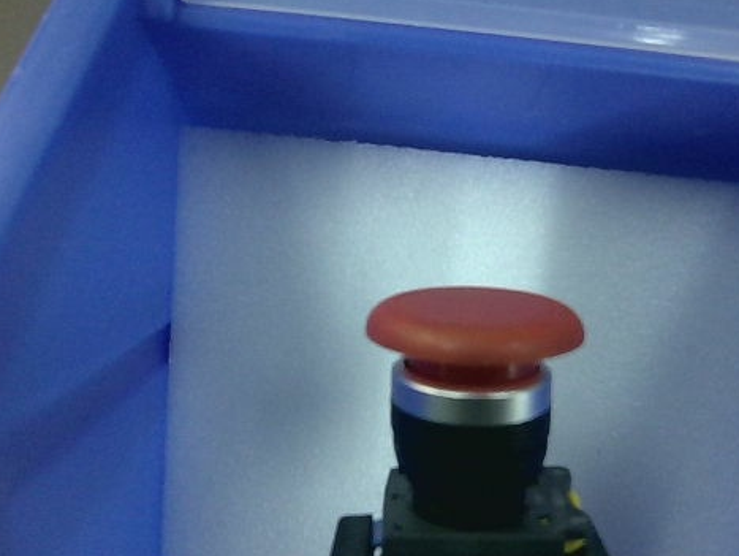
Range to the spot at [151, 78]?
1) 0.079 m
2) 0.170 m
2

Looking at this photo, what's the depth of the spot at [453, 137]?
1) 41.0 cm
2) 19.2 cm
2

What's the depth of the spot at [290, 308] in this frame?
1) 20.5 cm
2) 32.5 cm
1

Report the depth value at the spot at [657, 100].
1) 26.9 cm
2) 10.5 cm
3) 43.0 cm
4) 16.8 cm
4

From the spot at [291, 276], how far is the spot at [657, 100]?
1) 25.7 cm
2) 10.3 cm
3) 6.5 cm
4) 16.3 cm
2

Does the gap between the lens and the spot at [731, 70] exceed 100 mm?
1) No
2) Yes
2

